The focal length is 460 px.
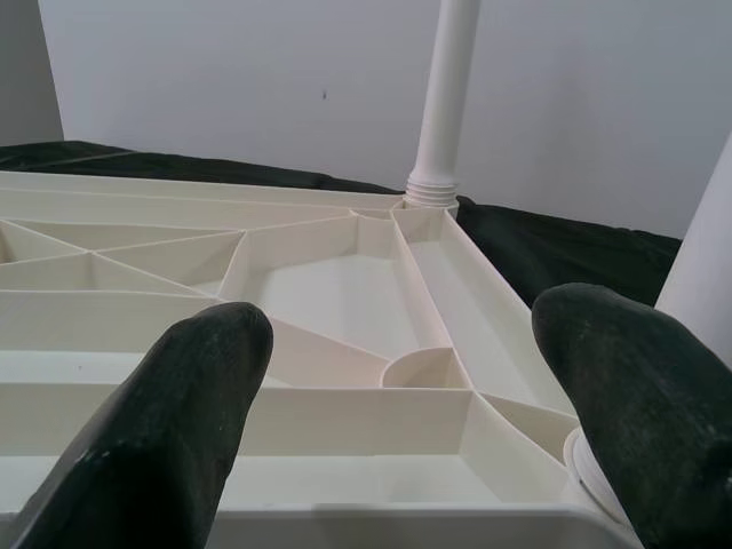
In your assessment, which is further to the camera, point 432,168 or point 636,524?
point 432,168

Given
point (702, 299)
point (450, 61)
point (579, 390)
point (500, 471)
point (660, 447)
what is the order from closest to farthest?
point (660, 447), point (579, 390), point (702, 299), point (500, 471), point (450, 61)

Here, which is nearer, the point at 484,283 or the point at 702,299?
the point at 702,299

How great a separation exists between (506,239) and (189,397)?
40.9 cm

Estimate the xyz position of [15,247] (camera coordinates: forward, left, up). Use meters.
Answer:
(0.288, 0.221, 0.013)

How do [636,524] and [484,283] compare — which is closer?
[636,524]

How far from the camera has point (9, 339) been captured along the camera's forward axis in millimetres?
210

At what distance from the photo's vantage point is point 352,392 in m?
0.17

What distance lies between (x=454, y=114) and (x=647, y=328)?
1.300 ft

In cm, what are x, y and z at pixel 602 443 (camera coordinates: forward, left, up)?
(7.7, -4.0, -2.9)

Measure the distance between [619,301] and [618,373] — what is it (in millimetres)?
16

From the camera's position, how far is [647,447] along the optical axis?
0.07 m

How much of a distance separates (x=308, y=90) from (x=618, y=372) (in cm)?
53.6

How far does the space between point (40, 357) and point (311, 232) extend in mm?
189

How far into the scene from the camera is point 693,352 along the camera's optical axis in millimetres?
66

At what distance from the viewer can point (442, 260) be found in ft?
1.30

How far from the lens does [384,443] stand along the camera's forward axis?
0.18 meters

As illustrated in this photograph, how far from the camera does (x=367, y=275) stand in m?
0.35

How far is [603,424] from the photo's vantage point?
0.249 feet

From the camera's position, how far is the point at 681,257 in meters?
0.13

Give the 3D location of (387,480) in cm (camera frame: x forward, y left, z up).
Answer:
(17.0, -0.8, -7.9)

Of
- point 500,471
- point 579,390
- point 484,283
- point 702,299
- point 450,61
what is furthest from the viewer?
point 450,61

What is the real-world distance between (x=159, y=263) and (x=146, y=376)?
0.24 metres
